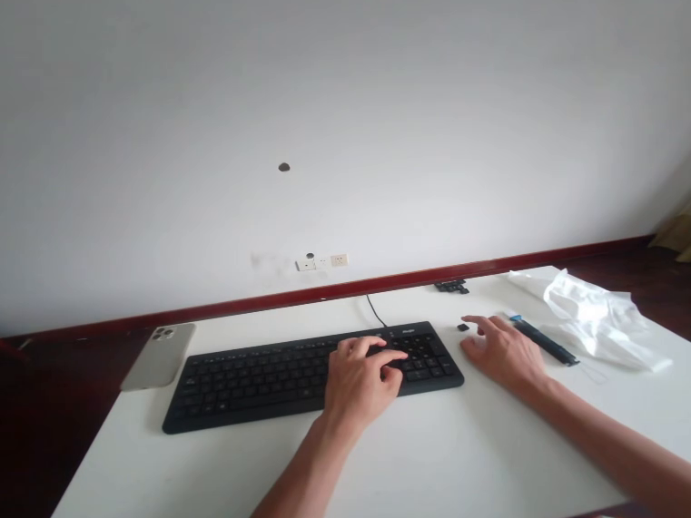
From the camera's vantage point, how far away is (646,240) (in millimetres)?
1884

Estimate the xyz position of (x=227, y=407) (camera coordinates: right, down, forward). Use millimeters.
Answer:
(-167, 279, 385)

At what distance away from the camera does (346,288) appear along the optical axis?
1.650 meters

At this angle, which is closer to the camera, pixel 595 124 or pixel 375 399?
pixel 375 399

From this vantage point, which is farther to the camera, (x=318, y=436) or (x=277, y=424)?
(x=277, y=424)

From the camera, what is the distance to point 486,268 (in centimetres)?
193.3

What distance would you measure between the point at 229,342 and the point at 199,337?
66 millimetres

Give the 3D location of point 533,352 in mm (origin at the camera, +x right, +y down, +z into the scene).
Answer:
(270, 178, 391)

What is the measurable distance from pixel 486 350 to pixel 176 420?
464mm

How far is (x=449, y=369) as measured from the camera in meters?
0.409

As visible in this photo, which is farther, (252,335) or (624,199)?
(624,199)

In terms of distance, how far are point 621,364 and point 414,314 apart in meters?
0.311

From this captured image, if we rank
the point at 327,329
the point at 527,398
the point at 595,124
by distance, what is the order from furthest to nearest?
the point at 595,124 → the point at 327,329 → the point at 527,398

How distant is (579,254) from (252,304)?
215.2cm

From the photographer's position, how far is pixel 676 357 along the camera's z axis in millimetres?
398

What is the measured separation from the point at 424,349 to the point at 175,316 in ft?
5.406

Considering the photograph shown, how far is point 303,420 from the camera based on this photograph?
35.6 cm

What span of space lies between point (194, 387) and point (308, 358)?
181 millimetres

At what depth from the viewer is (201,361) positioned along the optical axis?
462 millimetres

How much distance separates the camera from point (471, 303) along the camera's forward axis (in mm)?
556

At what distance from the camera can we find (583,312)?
19.43 inches

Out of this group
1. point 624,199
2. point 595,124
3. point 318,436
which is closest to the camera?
point 318,436

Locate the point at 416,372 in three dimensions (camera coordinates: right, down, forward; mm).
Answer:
(106, 225, 407)
